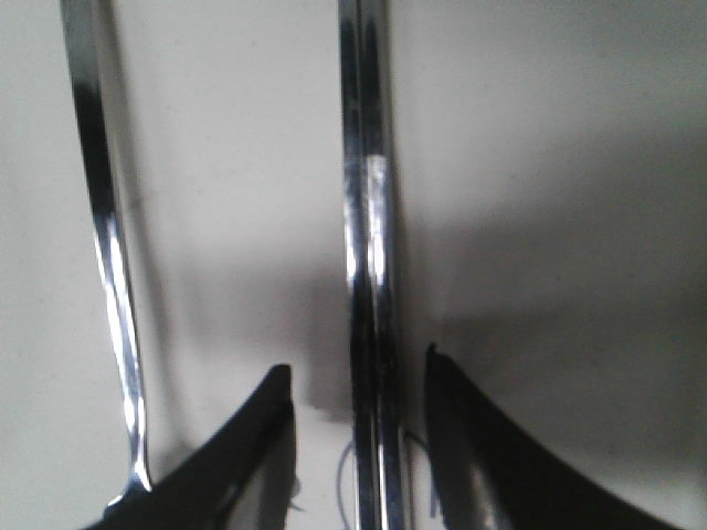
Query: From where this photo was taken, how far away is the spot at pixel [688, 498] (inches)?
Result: Around 4.7 in.
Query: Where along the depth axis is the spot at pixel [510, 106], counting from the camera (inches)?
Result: Around 4.4 in.
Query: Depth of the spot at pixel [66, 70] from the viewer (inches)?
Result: Around 5.1 in.
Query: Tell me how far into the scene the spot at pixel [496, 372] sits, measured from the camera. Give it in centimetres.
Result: Around 12.5 cm.
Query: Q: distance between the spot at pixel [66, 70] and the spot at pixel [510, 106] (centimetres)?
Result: Around 10.3 cm.
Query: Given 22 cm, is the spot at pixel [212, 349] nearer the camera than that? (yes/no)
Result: Yes.
